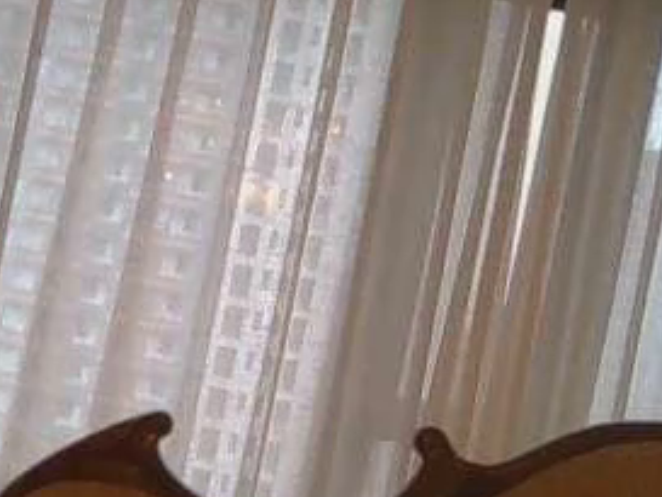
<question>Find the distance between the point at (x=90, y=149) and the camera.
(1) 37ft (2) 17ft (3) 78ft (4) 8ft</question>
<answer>4</answer>
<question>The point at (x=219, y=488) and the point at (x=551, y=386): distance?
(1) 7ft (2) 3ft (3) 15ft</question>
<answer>2</answer>
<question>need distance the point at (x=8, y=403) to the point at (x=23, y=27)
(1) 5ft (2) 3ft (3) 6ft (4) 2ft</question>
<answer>2</answer>
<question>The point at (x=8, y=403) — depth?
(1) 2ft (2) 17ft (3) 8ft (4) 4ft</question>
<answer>3</answer>
